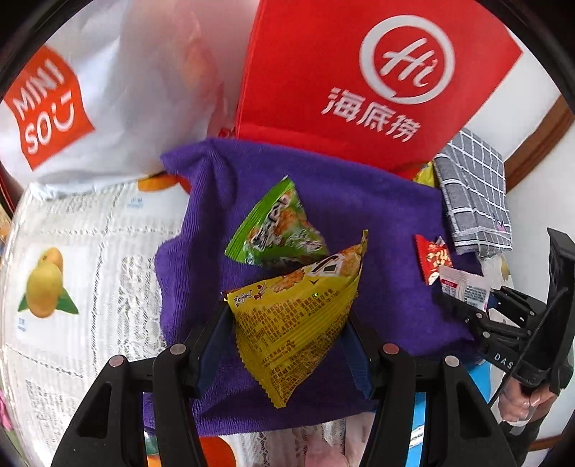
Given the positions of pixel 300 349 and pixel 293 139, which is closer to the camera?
pixel 300 349

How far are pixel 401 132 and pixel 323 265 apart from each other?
167 mm

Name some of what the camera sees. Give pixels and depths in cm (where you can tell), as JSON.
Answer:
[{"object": "yellow snack packet", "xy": [298, 316], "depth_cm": 8.7}, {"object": "green snack packet", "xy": [277, 226], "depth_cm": 14.0}, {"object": "bench", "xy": [72, 252]}, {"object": "white shopping bag", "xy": [108, 90]}, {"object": "purple towel", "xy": [377, 223], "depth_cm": 21.5}]

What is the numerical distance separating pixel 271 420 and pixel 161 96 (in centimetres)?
21.6

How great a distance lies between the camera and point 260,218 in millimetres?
153

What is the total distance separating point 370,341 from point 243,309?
5.7 centimetres

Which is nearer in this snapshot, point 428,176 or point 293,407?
point 293,407

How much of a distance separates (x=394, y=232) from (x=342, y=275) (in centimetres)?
16.3

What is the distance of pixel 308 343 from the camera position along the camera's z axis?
0.087 meters

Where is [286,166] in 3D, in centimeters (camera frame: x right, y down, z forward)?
(0.3, -7.4, 18.7)

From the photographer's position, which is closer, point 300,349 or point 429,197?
point 300,349

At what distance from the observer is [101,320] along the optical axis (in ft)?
0.379

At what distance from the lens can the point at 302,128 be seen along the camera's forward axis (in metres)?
0.171

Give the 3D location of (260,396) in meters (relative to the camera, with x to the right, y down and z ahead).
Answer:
(-0.014, 0.092, 0.117)

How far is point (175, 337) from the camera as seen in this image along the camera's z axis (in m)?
0.103

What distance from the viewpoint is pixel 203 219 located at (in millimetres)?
141

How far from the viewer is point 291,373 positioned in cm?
8.9

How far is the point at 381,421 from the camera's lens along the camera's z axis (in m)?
0.041
